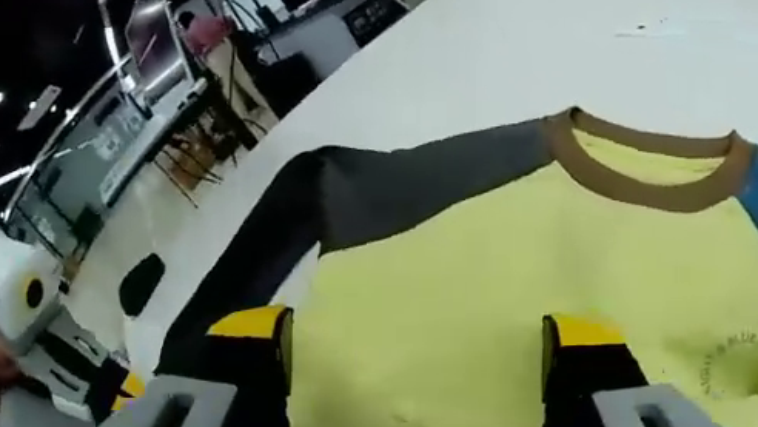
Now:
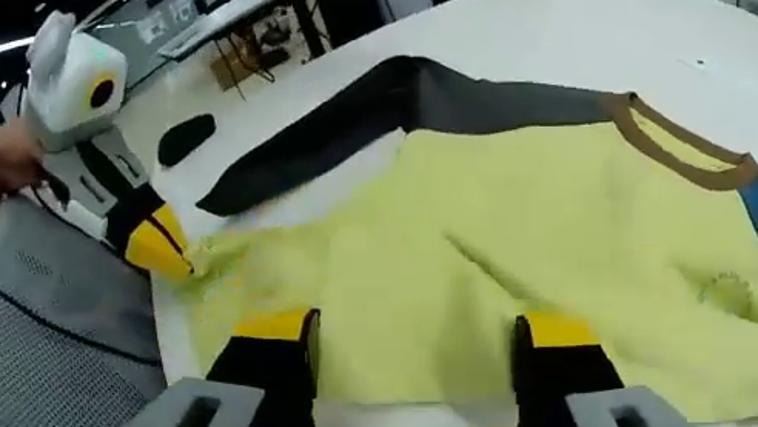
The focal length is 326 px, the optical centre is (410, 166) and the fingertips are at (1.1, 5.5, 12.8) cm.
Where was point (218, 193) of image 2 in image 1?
[168, 358]
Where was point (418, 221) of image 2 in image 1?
[351, 369]
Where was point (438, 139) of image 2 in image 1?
[352, 256]
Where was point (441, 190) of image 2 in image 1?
[364, 325]
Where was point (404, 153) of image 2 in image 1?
[318, 286]
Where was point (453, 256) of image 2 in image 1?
[392, 422]
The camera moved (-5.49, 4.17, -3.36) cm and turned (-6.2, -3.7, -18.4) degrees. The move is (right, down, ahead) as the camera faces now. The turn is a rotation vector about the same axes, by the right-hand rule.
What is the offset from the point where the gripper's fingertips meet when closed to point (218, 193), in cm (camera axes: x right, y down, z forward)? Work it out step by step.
Same point in image 1: (168, 358)
Lens distortion: too large to triangulate
Estimated depth ≈ 21.8 cm
Right of the camera ≈ -14.7 cm
Down from the camera ≈ 2.1 cm
Offset = (right, down, depth) - fingertips = (-14.7, 2.1, 21.8) - (1.1, 5.5, 12.8) = (-15.8, -3.4, 9.0) cm
Is that point where the fingertips would close? no
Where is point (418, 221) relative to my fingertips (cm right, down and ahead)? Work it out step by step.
Same point in image 1: (351, 369)
Lens distortion: too large to triangulate
Estimated depth ≈ 18.4 cm
Right of the camera = (x - centre x) · depth / focal length = (418 - 410) · 18.4 / 326 = 0.5 cm
Down from the camera = (y - centre y) · depth / focal length = (221 - 166) · 18.4 / 326 = 3.1 cm
Offset = (right, down, depth) - fingertips = (0.5, 3.1, 18.4) - (1.1, 5.5, 12.8) = (-0.6, -2.4, 5.6) cm
Is that point where the fingertips would close? no
